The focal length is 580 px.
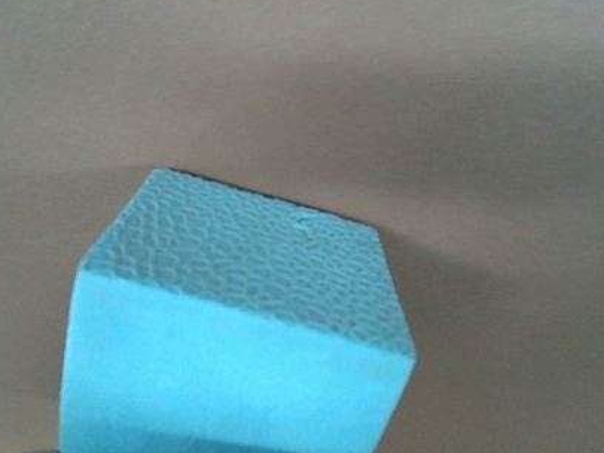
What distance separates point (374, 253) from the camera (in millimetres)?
139

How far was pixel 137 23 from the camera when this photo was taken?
0.446 ft

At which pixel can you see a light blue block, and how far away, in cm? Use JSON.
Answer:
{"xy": [241, 375], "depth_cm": 9.9}

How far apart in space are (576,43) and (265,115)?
0.074 meters

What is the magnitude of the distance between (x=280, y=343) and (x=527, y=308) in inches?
3.71

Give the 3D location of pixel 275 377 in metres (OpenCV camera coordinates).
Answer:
(-0.005, 0.026, 0.100)

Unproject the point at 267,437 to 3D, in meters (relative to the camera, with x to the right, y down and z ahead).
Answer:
(-0.006, 0.038, 0.104)

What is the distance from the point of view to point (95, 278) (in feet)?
0.303

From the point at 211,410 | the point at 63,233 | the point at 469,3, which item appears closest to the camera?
the point at 211,410

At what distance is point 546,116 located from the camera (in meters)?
0.145

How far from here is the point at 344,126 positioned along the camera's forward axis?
0.146m

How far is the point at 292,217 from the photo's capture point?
0.144 metres

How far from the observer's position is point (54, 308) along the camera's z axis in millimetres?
166

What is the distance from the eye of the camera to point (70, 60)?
139 millimetres

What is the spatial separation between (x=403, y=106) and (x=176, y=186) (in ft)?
0.195

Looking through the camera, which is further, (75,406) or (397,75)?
(397,75)

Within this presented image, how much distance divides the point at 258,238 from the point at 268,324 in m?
0.032

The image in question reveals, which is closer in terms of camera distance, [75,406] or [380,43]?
[75,406]
